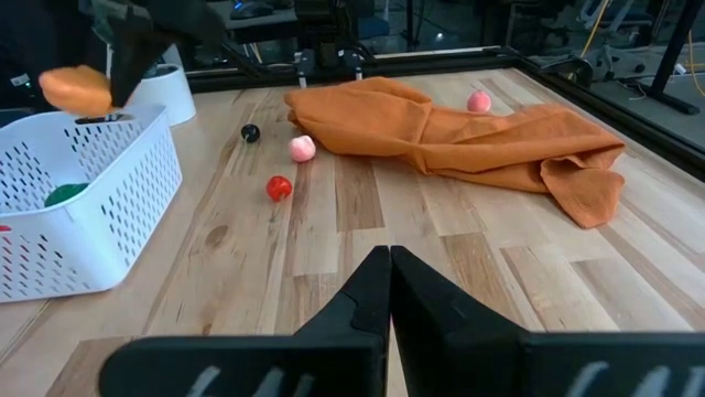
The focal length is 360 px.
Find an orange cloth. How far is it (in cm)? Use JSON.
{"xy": [474, 132], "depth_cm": 40.3}
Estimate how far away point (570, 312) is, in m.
0.24
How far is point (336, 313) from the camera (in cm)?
6.5
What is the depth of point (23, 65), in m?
0.67
